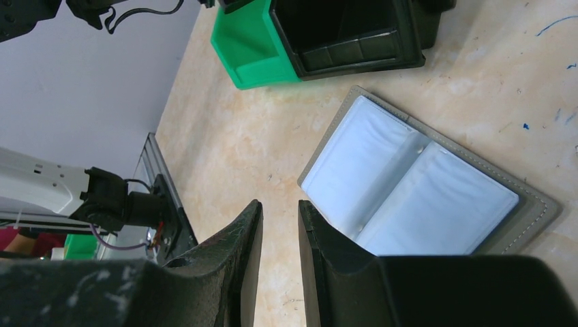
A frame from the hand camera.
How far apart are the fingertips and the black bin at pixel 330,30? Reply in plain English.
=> The distance from the fingertips to the black bin is 8.3 inches.
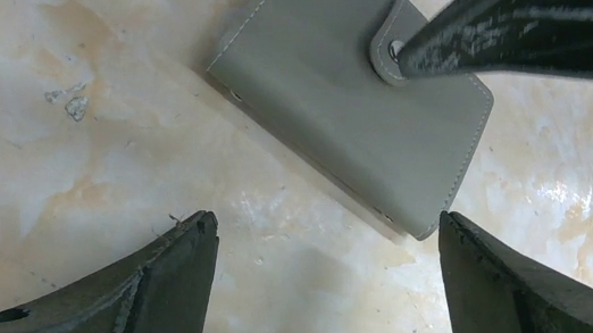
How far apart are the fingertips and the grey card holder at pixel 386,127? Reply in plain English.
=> The distance from the fingertips to the grey card holder is 2.1 inches.
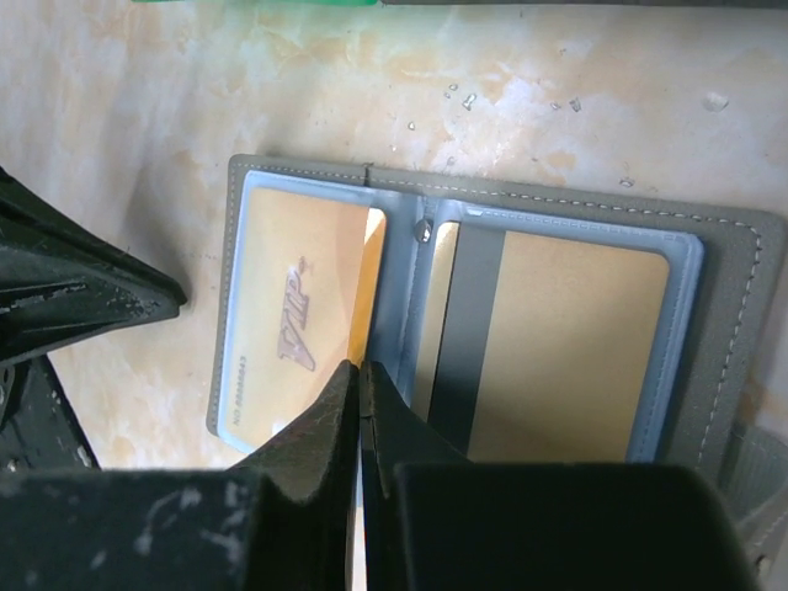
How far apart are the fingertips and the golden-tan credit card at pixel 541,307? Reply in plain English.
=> The distance from the fingertips to the golden-tan credit card at pixel 541,307 is 2.1 inches.
